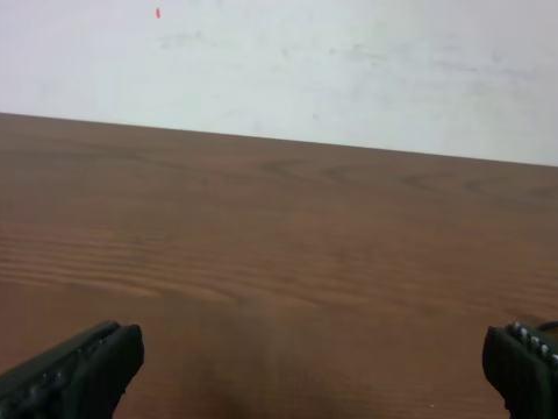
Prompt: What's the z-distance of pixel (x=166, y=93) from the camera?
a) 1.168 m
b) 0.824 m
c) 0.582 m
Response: c

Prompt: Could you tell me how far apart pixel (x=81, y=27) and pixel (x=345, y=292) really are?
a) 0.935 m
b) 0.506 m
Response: b

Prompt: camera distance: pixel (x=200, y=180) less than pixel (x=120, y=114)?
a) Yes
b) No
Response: a

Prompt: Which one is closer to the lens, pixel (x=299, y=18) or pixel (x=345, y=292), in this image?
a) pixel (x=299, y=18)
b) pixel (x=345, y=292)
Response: b

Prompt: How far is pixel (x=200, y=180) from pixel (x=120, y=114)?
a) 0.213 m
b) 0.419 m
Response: a

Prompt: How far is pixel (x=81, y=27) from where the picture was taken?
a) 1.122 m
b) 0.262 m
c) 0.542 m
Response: c

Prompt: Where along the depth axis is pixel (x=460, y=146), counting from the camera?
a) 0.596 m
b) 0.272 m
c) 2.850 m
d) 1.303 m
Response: a

